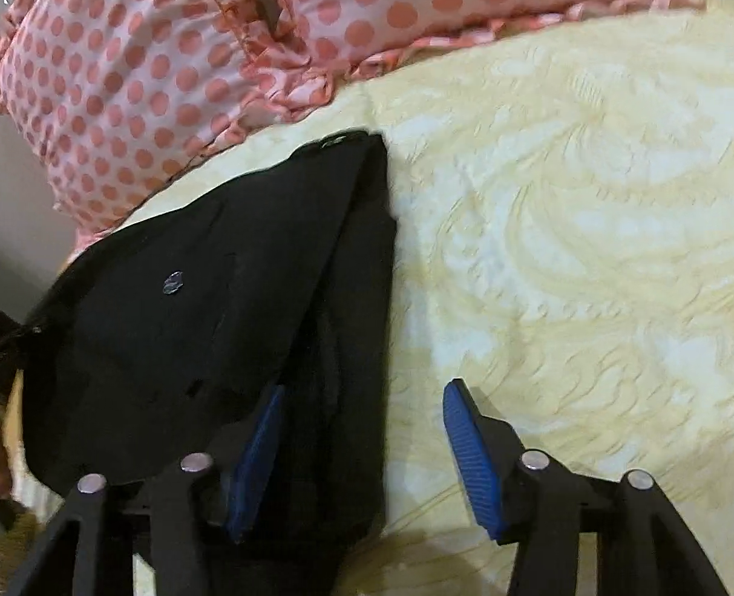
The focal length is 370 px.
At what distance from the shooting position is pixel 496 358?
5.03 inches

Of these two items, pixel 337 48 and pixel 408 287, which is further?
pixel 337 48

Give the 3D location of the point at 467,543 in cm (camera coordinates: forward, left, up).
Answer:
(9.8, -3.2, -7.9)

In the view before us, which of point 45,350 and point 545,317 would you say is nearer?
point 545,317

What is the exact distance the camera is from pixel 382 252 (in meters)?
0.166

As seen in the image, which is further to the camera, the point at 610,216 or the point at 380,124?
the point at 380,124

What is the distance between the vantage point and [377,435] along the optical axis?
0.127 meters

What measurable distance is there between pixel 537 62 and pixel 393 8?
0.468ft

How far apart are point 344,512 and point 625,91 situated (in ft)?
0.871

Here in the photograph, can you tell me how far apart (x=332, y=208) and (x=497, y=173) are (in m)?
0.086

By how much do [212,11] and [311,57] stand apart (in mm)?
132

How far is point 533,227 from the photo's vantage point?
0.150 metres

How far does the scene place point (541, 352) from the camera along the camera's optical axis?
0.122 metres

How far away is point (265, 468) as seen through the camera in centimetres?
8.9

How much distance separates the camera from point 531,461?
0.074m

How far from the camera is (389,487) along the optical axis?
11.9 centimetres

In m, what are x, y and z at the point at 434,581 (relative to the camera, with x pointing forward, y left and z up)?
(0.094, -0.022, -0.092)
